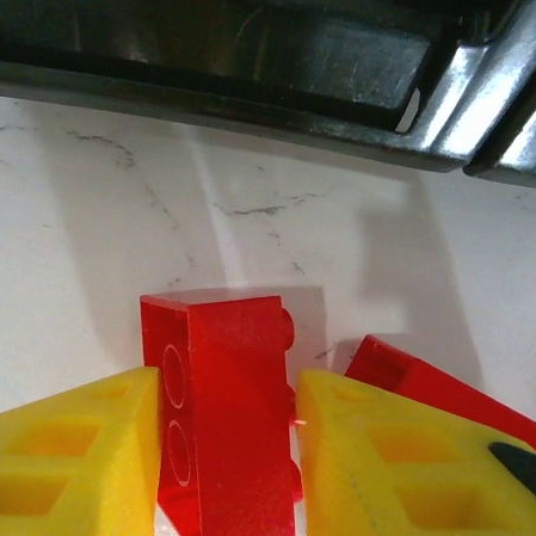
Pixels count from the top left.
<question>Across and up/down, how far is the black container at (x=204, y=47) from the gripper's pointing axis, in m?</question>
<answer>Left 0.005 m, then up 0.063 m.</answer>
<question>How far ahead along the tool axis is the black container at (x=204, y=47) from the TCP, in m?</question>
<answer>About 0.020 m.</answer>
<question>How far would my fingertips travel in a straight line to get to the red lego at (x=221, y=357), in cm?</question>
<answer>About 1.5 cm.</answer>
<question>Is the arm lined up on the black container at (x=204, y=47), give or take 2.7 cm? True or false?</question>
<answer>False.</answer>
